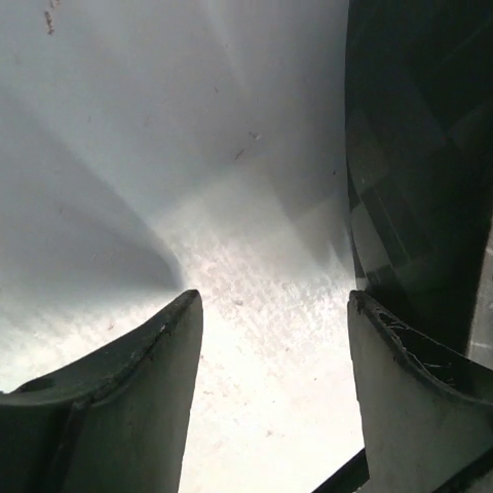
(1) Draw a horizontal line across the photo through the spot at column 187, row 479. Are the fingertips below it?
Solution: no
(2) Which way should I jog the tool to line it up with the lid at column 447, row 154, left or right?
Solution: right
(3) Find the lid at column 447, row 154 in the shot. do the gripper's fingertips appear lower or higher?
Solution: lower
